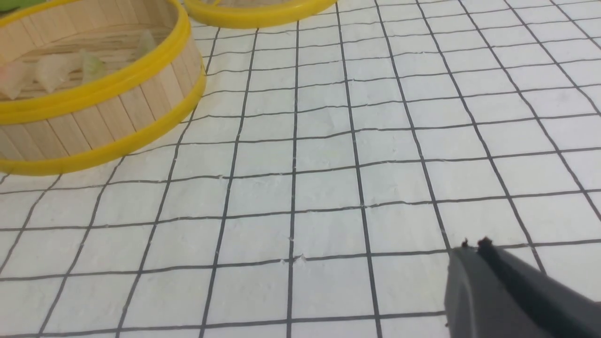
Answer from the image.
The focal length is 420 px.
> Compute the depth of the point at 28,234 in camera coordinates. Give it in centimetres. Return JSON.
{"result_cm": 30.7}
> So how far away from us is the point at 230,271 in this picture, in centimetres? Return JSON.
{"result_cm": 26.5}
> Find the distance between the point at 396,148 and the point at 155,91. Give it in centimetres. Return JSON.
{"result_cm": 20.5}
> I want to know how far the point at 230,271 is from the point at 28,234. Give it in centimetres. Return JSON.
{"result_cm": 15.9}
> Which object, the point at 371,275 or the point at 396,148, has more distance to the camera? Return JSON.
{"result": "point at 396,148"}
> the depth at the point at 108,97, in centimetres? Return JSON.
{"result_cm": 33.3}
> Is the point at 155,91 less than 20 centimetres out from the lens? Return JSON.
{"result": false}
